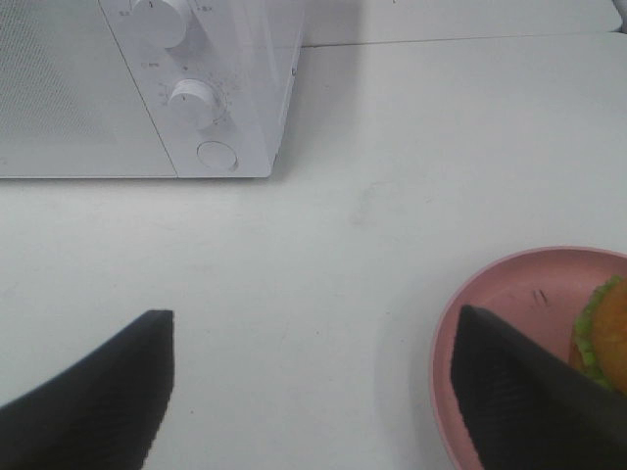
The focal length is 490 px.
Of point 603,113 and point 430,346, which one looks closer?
point 430,346

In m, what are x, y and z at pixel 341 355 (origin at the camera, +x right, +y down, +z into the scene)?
(0.020, 0.101, 0.354)

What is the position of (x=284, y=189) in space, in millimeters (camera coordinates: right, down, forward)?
(-28, -25, 466)

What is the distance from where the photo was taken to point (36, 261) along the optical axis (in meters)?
0.441

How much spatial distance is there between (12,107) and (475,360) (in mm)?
443

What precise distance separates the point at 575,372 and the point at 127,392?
0.081 meters

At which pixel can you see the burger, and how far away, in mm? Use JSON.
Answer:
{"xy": [605, 334], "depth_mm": 266}

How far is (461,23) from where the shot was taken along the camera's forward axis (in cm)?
61.3

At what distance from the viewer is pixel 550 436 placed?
0.079 metres

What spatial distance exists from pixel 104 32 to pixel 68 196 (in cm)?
19.9

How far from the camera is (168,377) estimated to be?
115 millimetres

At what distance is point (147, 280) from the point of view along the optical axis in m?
0.415

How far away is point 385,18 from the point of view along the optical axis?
0.637m

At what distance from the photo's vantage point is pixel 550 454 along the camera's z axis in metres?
0.079

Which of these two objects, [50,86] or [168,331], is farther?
[50,86]

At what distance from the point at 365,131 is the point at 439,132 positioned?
0.242ft

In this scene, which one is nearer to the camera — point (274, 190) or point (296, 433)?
point (296, 433)

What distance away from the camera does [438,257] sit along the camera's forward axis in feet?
1.309

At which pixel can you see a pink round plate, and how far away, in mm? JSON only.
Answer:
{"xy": [509, 290], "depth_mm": 362}
